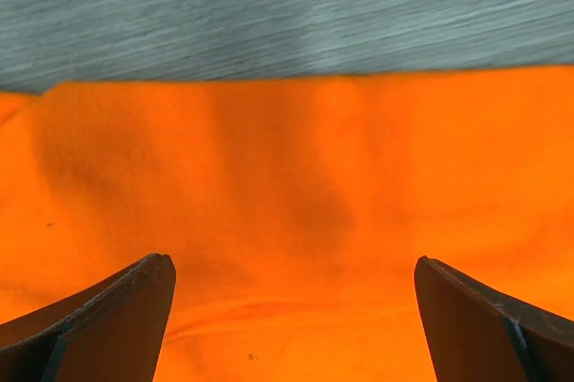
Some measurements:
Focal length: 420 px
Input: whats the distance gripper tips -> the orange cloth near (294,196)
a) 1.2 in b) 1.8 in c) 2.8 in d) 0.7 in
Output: b)
